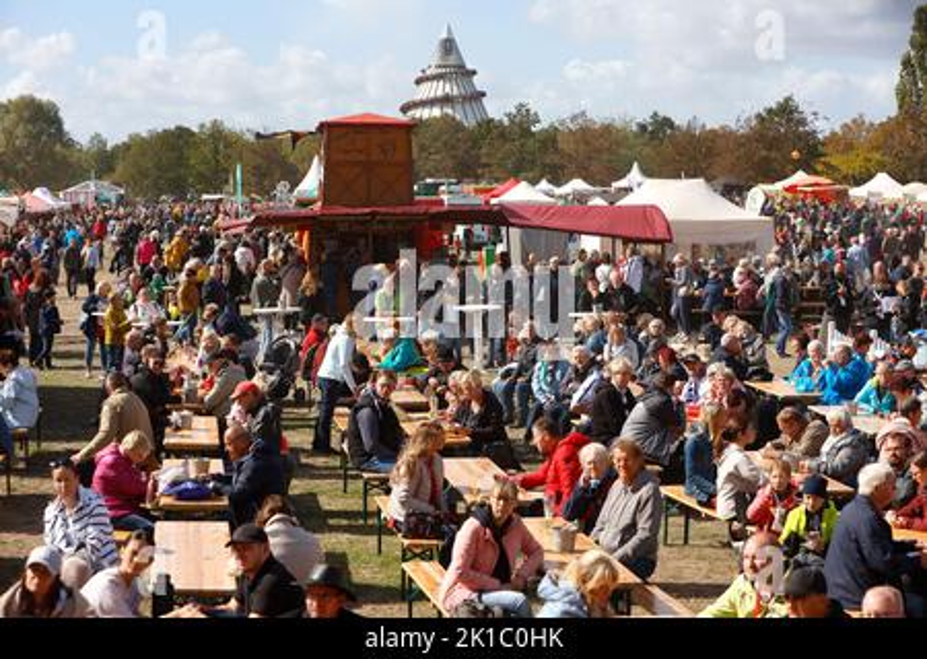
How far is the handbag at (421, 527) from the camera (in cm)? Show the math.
Edge pixels: (402, 525), (444, 525)
True size: about 26.4 cm
Size in the image = 444 - 402 = 42 px
Focal length: about 1630 px
Distance = focal length * true size / size in the image = 1630 * 26.4 / 42 = 1024.6 cm
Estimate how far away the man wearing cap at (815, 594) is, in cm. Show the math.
Edge pixels: (787, 615), (850, 615)
True size: about 27.3 cm
Size in the image = 850 - 787 = 63 px
Distance = focal length * true size / size in the image = 1630 * 27.3 / 63 = 706.3 cm
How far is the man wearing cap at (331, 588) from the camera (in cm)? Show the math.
Edge pixels: (328, 564), (328, 618)
True size: about 24.5 cm
Size in the image = 618 - 564 = 54 px
Distance = focal length * true size / size in the image = 1630 * 24.5 / 54 = 739.5 cm
